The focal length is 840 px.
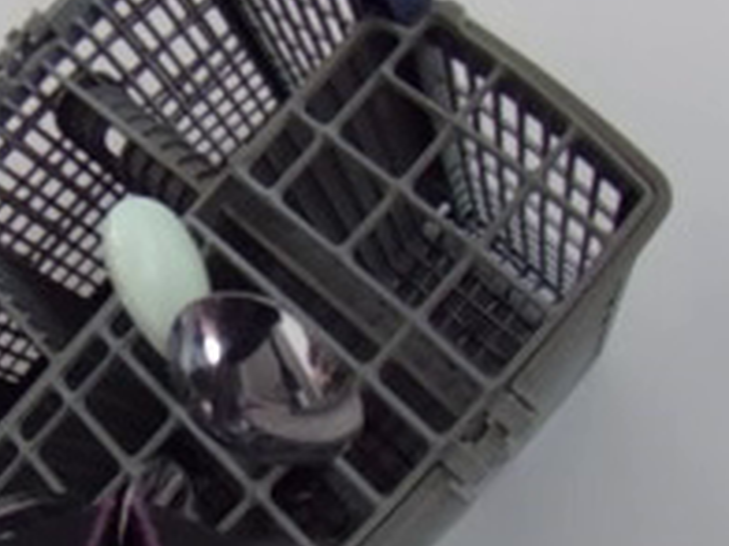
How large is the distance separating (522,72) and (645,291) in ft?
0.419

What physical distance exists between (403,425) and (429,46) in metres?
0.077

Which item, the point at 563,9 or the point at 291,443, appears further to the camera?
the point at 563,9

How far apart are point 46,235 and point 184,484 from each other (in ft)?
0.404

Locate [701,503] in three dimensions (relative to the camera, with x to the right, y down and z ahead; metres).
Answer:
(0.108, 0.068, 0.242)

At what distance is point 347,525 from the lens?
151 millimetres

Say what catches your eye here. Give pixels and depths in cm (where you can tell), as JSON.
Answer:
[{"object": "spoon", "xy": [258, 365]}, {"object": "pale green utensil", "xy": [150, 261], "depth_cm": 11.6}]

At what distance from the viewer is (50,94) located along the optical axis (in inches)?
8.27

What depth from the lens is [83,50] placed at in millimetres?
218

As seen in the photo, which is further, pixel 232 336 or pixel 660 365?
pixel 660 365

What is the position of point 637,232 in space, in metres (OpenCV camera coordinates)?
(0.051, -0.008, 0.150)

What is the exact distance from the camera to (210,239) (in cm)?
16.4

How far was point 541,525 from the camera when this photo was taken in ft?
0.818

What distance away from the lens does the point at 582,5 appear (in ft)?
0.992

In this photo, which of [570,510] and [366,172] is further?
[570,510]

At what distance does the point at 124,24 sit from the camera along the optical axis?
0.710ft

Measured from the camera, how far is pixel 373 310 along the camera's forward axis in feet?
0.514

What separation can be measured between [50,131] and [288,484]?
0.129 meters
